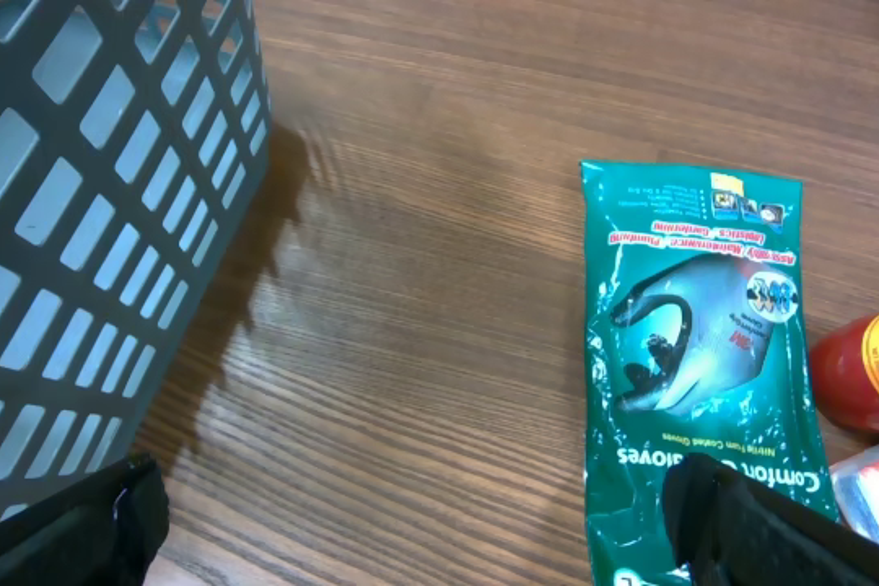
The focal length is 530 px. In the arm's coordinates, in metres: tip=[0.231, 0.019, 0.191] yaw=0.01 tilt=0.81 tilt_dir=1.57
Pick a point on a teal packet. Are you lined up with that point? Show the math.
Teal packet: pixel (694, 334)
Spot straight below the gripper: (417, 487)
Gap right in the picture ≈ 0.158 m
Gap up in the picture ≈ 0.082 m
Picture right, in the arm's axes = (cos(yaw), sin(yaw)) = (cos(0.01), sin(0.01)) = (1.000, 0.010)
Picture up, in the arm's axes = (-sin(yaw), cos(yaw)) = (-0.010, 1.000)
Move = gap right · picture right + gap up · picture up = 0.158 · (1.000, 0.010) + 0.082 · (-0.010, 1.000) = (0.157, 0.084) m
Target = tip + move = (0.231, 0.019) + (0.157, 0.084) = (0.388, 0.103) m
Distance to move = √(0.157² + 0.084²) = 0.178 m
Lined up (within 0.02 m)? 0.178 ≥ 0.02, so no
